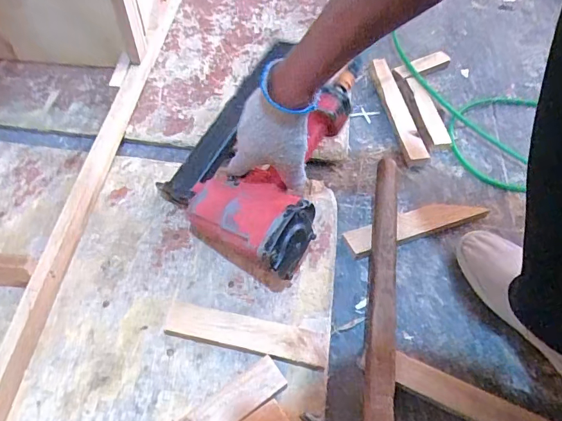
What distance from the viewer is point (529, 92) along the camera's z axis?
81.0 cm

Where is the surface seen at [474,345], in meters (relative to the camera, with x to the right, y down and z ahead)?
(0.237, 0.165, 0.533)

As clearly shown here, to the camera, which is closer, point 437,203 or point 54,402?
point 54,402

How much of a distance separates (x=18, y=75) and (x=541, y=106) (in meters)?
0.780

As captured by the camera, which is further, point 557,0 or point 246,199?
point 557,0

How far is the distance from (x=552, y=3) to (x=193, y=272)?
3.309 feet

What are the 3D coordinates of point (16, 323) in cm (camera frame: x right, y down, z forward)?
(-28.9, 12.3, 47.7)

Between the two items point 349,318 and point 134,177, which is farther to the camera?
point 134,177

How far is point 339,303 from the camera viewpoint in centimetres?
55.8

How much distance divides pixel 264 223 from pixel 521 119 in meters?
0.543

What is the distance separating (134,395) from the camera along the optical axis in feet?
1.541

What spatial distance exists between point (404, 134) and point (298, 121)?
317mm

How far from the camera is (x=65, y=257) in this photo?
1.756ft

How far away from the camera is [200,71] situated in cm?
79.5

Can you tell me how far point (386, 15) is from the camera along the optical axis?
1.273 feet

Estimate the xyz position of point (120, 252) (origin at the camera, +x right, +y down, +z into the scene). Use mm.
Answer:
(-209, 55, 570)

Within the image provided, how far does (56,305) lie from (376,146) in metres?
0.523

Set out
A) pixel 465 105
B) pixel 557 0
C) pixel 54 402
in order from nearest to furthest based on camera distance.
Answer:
pixel 54 402 < pixel 465 105 < pixel 557 0

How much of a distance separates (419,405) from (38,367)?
0.424 metres

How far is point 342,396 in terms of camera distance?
1.647ft

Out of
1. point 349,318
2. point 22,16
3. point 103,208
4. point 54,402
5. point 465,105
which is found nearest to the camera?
point 54,402

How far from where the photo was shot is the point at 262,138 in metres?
0.477

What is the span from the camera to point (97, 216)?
23.79 inches
